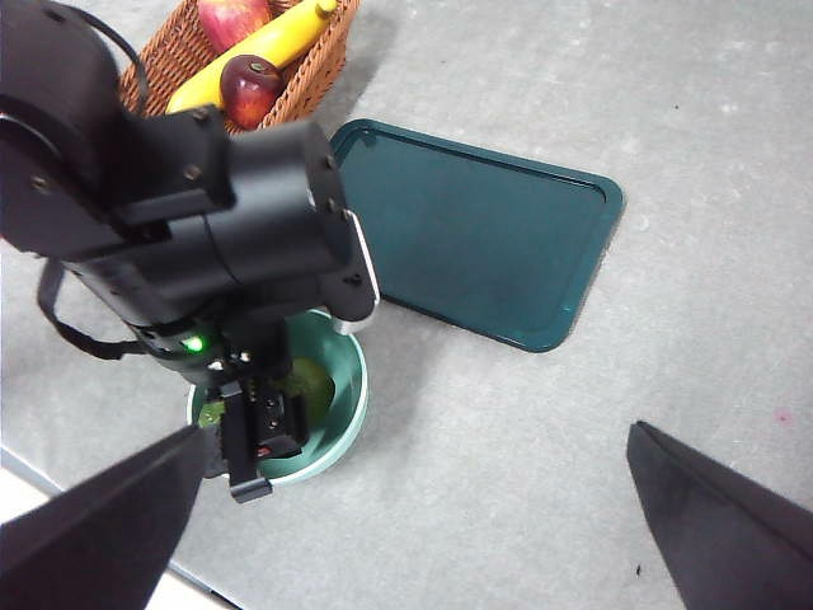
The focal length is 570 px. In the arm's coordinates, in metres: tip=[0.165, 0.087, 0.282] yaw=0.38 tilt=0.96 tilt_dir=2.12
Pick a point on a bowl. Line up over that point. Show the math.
Bowl: at (349, 407)
Spot straight below the gripper: (512, 590)
Error right in the image ≈ -0.096 m
Error up in the image ≈ 0.106 m
Image right, in the arm's axes = (cos(yaw), sin(yaw)) = (cos(0.38), sin(0.38)) = (0.929, 0.371)
Image up, in the arm's axes = (-sin(yaw), cos(yaw)) = (-0.371, 0.929)
Move = error right × image right + error up × image up = -0.096 × (0.929, 0.371) + 0.106 × (-0.371, 0.929) = (-0.129, 0.063) m
Goal = tip + move = (0.165, 0.087) + (-0.129, 0.063) = (0.036, 0.150) m
Length of the move = √((-0.129)² + 0.063²) = 0.144 m
Lined up already (within 0.02 m)? 0.144 ≥ 0.02, so no
